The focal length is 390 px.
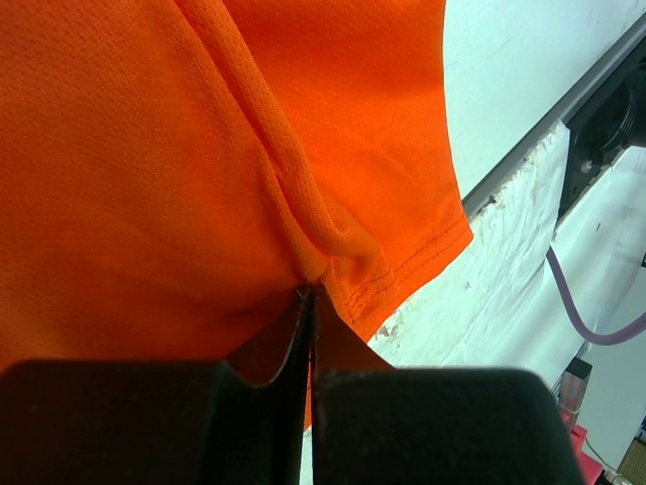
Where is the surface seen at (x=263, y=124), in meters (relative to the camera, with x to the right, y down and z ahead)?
(-0.018, -0.033, 0.108)

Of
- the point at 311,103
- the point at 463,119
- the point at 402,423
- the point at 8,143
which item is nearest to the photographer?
the point at 402,423

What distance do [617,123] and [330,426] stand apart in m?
0.351

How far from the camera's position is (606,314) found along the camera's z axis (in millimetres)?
706

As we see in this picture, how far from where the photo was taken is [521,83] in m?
0.207

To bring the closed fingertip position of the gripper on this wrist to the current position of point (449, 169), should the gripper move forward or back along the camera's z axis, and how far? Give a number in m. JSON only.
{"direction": "forward", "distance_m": 0.024}

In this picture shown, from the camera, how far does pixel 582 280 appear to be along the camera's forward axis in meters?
0.478

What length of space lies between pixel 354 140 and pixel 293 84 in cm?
3.0

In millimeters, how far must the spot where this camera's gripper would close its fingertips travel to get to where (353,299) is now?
21

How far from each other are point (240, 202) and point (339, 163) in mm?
39

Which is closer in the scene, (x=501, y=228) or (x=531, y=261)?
(x=501, y=228)

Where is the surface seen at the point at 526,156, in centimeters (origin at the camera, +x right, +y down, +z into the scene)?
(11.7, -5.3, 23.3)

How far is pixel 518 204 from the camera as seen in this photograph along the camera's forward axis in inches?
9.48

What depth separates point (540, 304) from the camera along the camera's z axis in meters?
0.384

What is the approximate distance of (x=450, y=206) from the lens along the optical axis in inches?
7.12

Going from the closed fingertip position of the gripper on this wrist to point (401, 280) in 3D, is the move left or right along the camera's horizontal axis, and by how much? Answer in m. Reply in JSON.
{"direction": "right", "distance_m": 0.040}

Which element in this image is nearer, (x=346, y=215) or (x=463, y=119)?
(x=346, y=215)

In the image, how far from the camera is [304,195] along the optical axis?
122mm

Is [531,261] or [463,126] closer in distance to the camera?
[463,126]

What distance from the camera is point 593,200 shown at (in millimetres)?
375

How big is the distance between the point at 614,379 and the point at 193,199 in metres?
0.839

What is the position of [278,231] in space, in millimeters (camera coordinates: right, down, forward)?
(-16, -4, 125)

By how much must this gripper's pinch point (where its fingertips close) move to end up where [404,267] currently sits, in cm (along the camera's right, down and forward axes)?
(4.1, -1.5, 2.5)

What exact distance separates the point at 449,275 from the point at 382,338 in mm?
55

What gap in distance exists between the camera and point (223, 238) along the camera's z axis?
0.112m

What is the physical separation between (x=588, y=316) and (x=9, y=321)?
2.276ft

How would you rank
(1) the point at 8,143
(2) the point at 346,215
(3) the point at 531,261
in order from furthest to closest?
(3) the point at 531,261, (2) the point at 346,215, (1) the point at 8,143
